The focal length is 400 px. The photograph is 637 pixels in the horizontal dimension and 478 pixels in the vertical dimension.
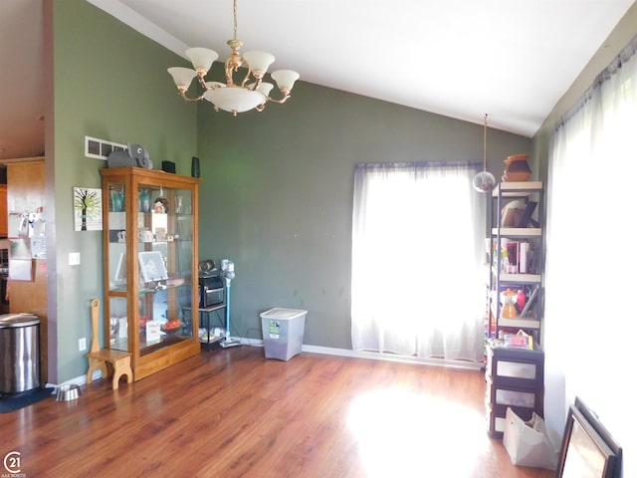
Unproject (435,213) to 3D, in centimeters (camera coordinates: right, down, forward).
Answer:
(119, -26, 403)

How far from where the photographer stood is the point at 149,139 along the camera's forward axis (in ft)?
14.1

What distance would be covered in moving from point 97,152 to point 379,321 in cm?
323

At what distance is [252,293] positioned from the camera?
15.8ft

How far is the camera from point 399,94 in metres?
3.80

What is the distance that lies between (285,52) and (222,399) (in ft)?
10.1

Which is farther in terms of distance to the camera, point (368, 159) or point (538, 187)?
point (368, 159)

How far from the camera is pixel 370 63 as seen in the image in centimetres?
318

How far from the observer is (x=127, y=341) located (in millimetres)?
3719

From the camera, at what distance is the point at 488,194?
3902mm

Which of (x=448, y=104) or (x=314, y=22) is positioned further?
(x=448, y=104)

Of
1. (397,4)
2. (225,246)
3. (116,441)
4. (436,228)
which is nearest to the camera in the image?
(397,4)

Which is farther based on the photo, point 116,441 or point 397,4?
point 116,441

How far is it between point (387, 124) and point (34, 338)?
12.8ft

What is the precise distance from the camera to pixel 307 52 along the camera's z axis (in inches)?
134

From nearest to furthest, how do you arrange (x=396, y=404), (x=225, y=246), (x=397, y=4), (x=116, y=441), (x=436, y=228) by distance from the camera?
(x=397, y=4) → (x=116, y=441) → (x=396, y=404) → (x=436, y=228) → (x=225, y=246)

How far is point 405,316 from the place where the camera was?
13.7 ft

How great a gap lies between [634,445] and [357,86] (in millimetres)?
3506

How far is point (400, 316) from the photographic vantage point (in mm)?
4184

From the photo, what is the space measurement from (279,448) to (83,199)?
2.68m

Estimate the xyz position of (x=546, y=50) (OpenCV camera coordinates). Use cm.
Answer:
(118, -97, 204)

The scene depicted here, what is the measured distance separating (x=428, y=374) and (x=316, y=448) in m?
1.70

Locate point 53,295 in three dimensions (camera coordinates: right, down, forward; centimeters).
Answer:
(-224, 47, 335)
